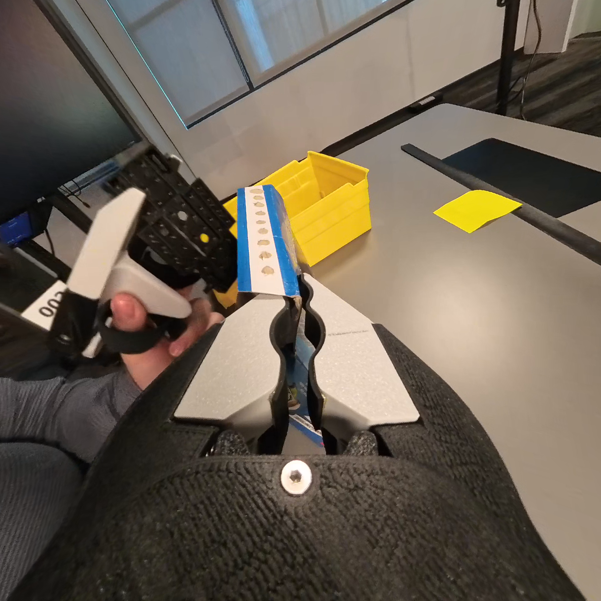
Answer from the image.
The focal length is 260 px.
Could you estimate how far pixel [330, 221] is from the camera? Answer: 15.7 in
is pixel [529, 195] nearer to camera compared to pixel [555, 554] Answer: No
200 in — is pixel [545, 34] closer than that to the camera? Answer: Yes
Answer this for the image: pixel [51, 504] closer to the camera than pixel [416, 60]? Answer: Yes
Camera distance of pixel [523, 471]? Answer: 7.6 in
